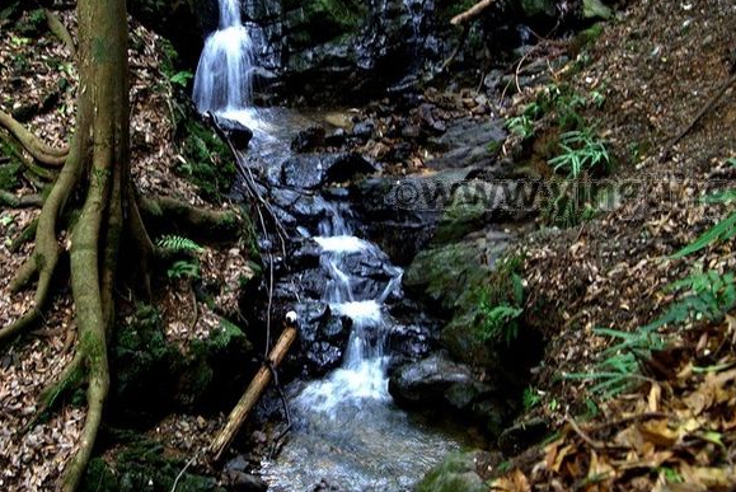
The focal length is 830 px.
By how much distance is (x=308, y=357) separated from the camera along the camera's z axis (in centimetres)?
849

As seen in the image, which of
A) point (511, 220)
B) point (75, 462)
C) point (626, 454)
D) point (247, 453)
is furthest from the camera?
point (511, 220)

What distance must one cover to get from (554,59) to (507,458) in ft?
22.5

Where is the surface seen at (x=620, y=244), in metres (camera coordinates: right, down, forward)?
(1.95, -0.02, 6.76)

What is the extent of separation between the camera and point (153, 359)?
6.94m

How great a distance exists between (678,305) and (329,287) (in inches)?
195

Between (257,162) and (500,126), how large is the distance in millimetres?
3160

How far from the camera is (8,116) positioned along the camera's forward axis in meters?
7.46

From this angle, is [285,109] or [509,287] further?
[285,109]

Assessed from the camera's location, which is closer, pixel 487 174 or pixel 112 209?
pixel 112 209

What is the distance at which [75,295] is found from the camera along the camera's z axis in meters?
6.67

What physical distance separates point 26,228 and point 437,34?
7.50m

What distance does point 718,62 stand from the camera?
8080 mm

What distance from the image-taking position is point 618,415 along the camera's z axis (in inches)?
146

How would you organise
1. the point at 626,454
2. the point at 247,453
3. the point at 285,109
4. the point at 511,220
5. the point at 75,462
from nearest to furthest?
the point at 626,454
the point at 75,462
the point at 247,453
the point at 511,220
the point at 285,109

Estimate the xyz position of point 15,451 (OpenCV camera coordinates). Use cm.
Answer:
(-263, 154, 612)

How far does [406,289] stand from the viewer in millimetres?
9237

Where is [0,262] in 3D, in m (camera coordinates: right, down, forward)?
(-3.12, 0.15, 6.85)

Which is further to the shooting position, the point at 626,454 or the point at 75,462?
the point at 75,462

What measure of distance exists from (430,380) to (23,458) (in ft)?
12.0

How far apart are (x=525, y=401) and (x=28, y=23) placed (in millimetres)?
6342

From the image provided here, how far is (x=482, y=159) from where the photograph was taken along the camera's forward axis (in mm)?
10228

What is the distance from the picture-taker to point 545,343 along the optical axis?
7.09 m
